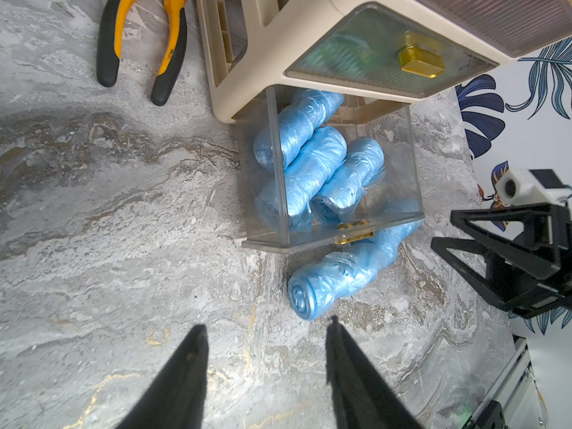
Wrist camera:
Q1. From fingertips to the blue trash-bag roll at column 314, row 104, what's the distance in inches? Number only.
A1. 7.6

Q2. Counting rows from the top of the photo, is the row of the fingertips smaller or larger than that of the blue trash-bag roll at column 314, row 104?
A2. larger

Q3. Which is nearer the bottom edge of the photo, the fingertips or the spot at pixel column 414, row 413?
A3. the spot at pixel column 414, row 413

